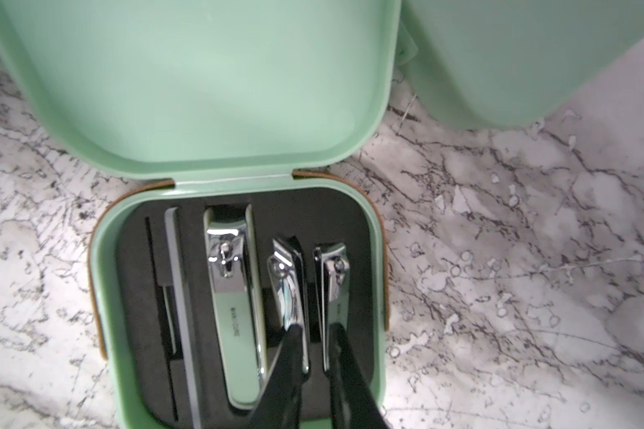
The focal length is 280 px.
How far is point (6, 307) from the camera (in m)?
0.119
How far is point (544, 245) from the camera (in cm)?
13.6
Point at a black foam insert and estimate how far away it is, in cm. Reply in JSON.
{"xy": [317, 214], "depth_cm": 11.0}
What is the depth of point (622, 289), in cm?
14.4
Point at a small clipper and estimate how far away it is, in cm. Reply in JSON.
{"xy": [331, 257], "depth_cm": 11.1}
